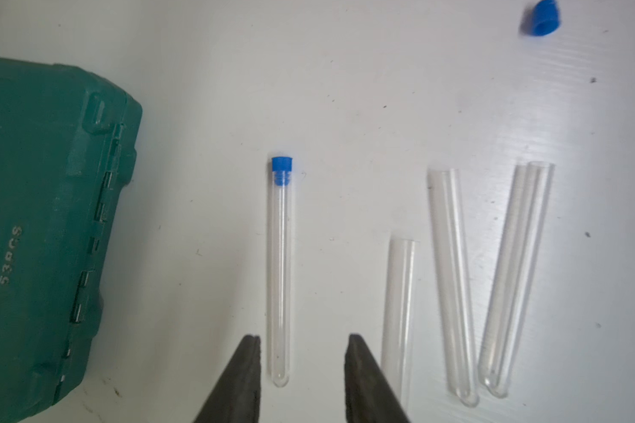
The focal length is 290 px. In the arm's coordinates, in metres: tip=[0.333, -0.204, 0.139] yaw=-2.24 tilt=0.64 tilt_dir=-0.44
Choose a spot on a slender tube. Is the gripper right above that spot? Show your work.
Slender tube: at (533, 175)
Spot straight below the gripper: (332, 285)
Gap right in the image ≈ 0.144 m
Gap up in the image ≈ 0.073 m
Image right, in the arm's axes = (cos(yaw), sin(yaw)) = (cos(-2.24), sin(-2.24)) = (-0.620, -0.784)
Image up, in the arm's axes = (-sin(yaw), cos(yaw)) = (0.784, -0.620)
Move = gap right × image right + gap up × image up = 0.144 × (-0.620, -0.784) + 0.073 × (0.784, -0.620) = (-0.032, -0.158) m
Goal = tip + move = (0.333, -0.204) + (-0.032, -0.158) = (0.301, -0.362) m
Length of the move = √((-0.032)² + (-0.158)²) = 0.161 m
Lined up (within 0.02 m)? 0.161 ≥ 0.02, so no
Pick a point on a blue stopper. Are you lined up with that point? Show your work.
Blue stopper: at (545, 18)
Spot straight below the gripper: (332, 285)
Gap right in the image ≈ 0.155 m
Gap up in the image ≈ 0.175 m
Image right, in the arm's axes = (cos(yaw), sin(yaw)) = (cos(-2.24), sin(-2.24)) = (-0.620, -0.784)
Image up, in the arm's axes = (-sin(yaw), cos(yaw)) = (0.784, -0.620)
Move = gap right × image right + gap up × image up = 0.155 × (-0.620, -0.784) + 0.175 × (0.784, -0.620) = (0.041, -0.230) m
Goal = tip + move = (0.333, -0.204) + (0.041, -0.230) = (0.374, -0.434) m
Length of the move = √(0.041² + (-0.230)²) = 0.234 m
Lined up (within 0.02 m)? 0.234 ≥ 0.02, so no
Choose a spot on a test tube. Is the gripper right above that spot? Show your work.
Test tube: at (280, 162)
Spot straight below the gripper: (332, 285)
Gap right in the image ≈ -0.037 m
Gap up in the image ≈ 0.088 m
Image right, in the arm's axes = (cos(yaw), sin(yaw)) = (cos(-2.24), sin(-2.24)) = (-0.620, -0.784)
Image up, in the arm's axes = (-sin(yaw), cos(yaw)) = (0.784, -0.620)
Move = gap right × image right + gap up × image up = -0.037 × (-0.620, -0.784) + 0.088 × (0.784, -0.620) = (0.092, -0.026) m
Goal = tip + move = (0.333, -0.204) + (0.092, -0.026) = (0.425, -0.230) m
Length of the move = √(0.092² + (-0.026)²) = 0.096 m
Lined up (within 0.02 m)? 0.096 ≥ 0.02, so no
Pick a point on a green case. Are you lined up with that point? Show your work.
Green case: at (18, 169)
Spot straight below the gripper: (332, 285)
Gap right in the image ≈ -0.219 m
Gap up in the image ≈ 0.080 m
Image right, in the arm's axes = (cos(yaw), sin(yaw)) = (cos(-2.24), sin(-2.24)) = (-0.620, -0.784)
Image up, in the arm's axes = (-sin(yaw), cos(yaw)) = (0.784, -0.620)
Move = gap right × image right + gap up × image up = -0.219 × (-0.620, -0.784) + 0.080 × (0.784, -0.620) = (0.199, 0.122) m
Goal = tip + move = (0.333, -0.204) + (0.199, 0.122) = (0.532, -0.082) m
Length of the move = √(0.199² + 0.122²) = 0.233 m
Lined up (within 0.02 m)? 0.233 ≥ 0.02, so no
